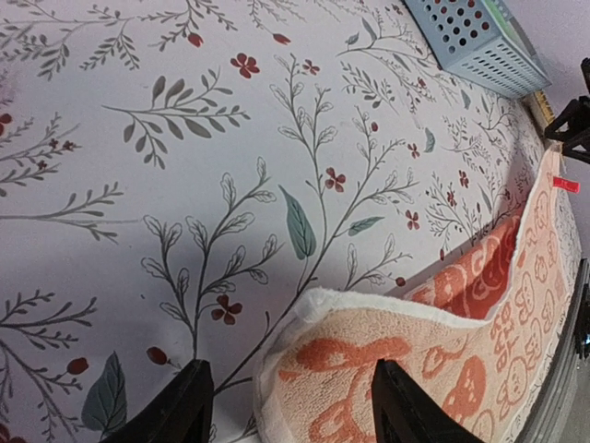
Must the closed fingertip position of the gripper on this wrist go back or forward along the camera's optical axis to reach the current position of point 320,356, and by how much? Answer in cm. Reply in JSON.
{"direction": "forward", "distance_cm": 2.0}

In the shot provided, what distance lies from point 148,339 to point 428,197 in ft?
0.620

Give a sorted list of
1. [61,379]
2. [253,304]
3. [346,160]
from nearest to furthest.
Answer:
[61,379] < [253,304] < [346,160]

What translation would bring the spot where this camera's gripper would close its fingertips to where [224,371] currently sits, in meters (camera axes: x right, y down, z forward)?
(-0.027, 0.009, 0.018)

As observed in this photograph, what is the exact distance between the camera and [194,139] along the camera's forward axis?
131 millimetres

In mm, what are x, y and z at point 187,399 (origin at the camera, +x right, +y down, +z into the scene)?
(-29, 50, 74)

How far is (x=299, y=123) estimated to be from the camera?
163 millimetres

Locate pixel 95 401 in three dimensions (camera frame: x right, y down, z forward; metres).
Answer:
(-0.071, 0.066, 0.085)

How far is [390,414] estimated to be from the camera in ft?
0.259

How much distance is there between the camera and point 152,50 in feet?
0.428

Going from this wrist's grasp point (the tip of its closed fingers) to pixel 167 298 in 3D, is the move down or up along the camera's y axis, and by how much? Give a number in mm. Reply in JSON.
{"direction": "up", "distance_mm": 21}

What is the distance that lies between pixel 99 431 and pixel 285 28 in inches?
9.21

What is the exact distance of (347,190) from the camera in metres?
0.167

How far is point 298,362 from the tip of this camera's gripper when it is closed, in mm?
23

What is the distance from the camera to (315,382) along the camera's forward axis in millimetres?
129

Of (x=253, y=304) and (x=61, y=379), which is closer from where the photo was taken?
(x=61, y=379)

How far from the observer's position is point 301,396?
0.124 metres

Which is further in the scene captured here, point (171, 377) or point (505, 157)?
point (505, 157)

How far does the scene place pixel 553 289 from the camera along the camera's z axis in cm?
32.8

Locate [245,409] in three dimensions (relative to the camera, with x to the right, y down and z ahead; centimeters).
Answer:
(-1.9, 7.8, 11.1)

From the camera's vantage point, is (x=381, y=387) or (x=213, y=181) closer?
(x=381, y=387)

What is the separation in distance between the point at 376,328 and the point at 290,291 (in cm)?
4.0

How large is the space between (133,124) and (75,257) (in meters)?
0.060

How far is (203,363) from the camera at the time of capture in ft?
0.304

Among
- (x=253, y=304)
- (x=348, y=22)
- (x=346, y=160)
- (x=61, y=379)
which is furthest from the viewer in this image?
(x=348, y=22)

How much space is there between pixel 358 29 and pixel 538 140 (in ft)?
1.596

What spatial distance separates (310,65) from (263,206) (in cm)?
10.2
